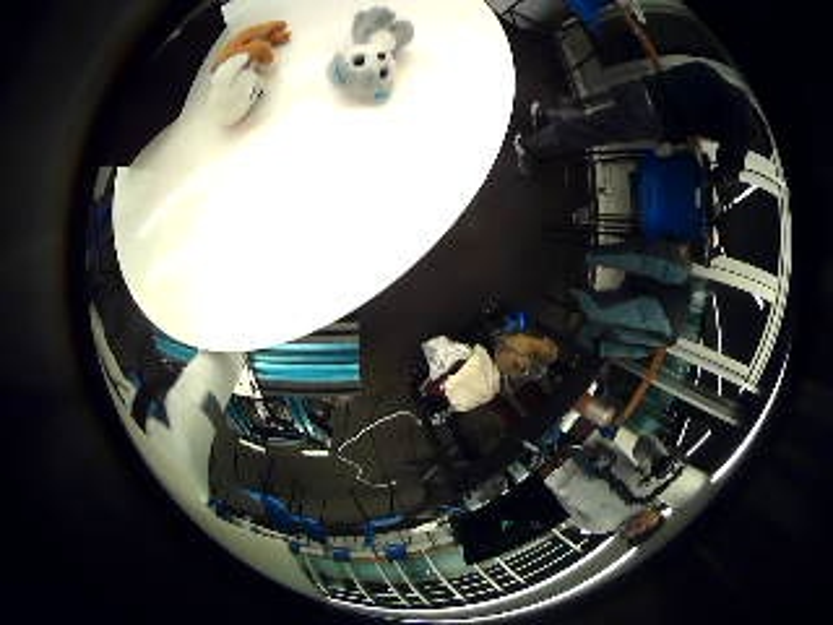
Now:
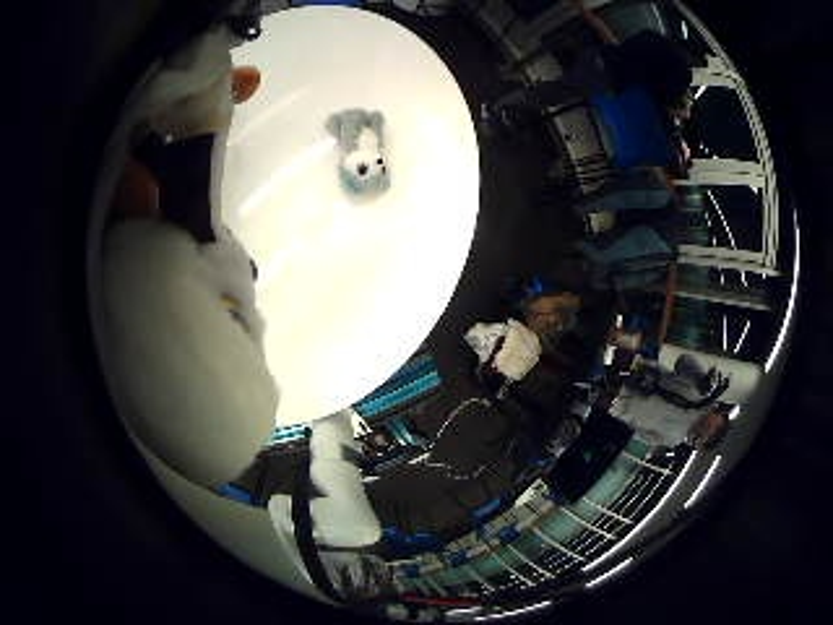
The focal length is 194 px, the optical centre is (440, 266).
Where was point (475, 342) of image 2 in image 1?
[431, 354]
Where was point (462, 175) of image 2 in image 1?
[480, 130]
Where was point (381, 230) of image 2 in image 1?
[350, 143]
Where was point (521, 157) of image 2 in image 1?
[551, 188]
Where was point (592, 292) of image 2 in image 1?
[574, 349]
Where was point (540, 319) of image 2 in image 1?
[509, 356]
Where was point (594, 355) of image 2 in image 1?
[555, 419]
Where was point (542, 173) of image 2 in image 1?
[565, 212]
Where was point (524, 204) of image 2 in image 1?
[536, 234]
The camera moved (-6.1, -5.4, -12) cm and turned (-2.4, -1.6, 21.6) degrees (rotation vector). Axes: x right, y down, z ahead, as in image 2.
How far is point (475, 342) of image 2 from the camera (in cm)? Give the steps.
Same point in image 1: (431, 354)
Lens distortion: small
Corrected for the turn = (431, 354) rotated by (2.4, 1.6, -21.6) degrees = (467, 341)
Disparity in x = 467 − 475 = -8 px, too small to triangulate
Depth ≈ 116.1 cm
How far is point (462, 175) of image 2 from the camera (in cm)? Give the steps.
Same point in image 1: (480, 130)
Lens distortion: too large to triangulate
Depth ≈ 38.7 cm
